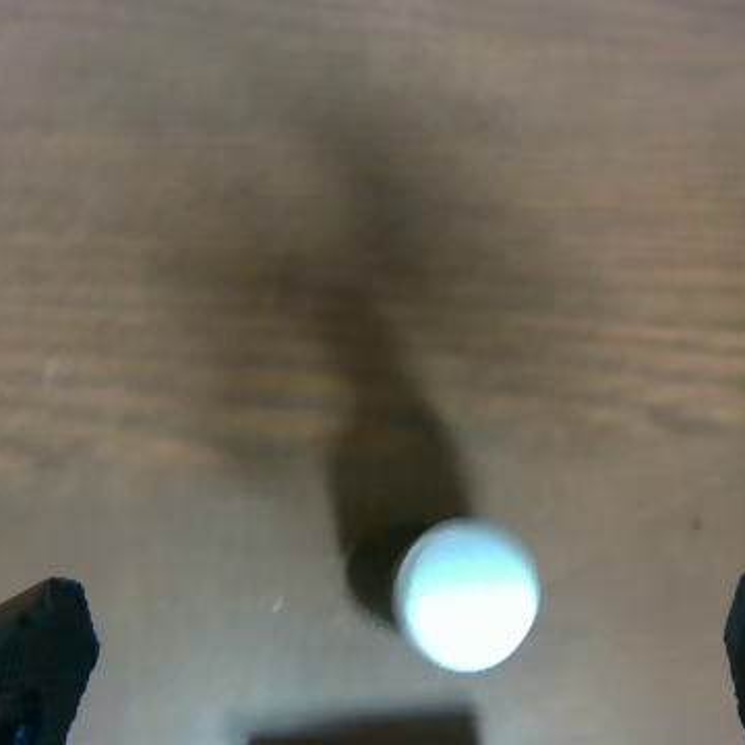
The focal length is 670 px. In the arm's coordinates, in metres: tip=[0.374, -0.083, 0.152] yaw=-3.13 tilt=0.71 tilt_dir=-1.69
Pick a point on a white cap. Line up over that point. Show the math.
White cap: pixel (464, 580)
Where the gripper would land: (339, 569)
Error right in the image: about 0.023 m
Error up in the image: about 0.002 m
Image right, in the arm's axes = (cos(yaw), sin(yaw)) = (cos(-3.13), sin(-3.13)) = (-1.000, -0.012)
Image up, in the arm's axes = (-sin(yaw), cos(yaw)) = (0.012, -1.000)
Move = error right * image right + error up * image up = 0.023 * (-1.000, -0.012) + 0.002 * (0.012, -1.000) = (-0.023, -0.002) m
New position = tip + move = (0.374, -0.083) + (-0.023, -0.002) = (0.351, -0.085) m
Distance to move = sqrt((-0.023)^2 + (-0.002)^2) = 0.023 m
Lined up before moving (within 0.02 m)? 0.023 >= 0.02, so no
